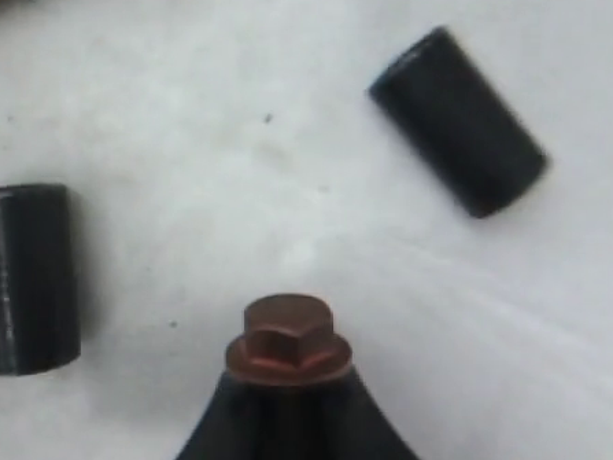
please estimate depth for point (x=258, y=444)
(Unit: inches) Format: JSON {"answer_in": 3.9}
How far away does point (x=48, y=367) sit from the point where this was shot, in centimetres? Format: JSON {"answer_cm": 12.8}
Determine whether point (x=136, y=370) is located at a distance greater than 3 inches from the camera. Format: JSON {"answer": true}
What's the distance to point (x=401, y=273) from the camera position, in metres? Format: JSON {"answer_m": 0.139}
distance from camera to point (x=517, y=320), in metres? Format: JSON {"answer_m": 0.143}
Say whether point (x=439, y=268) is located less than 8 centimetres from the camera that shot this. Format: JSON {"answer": false}
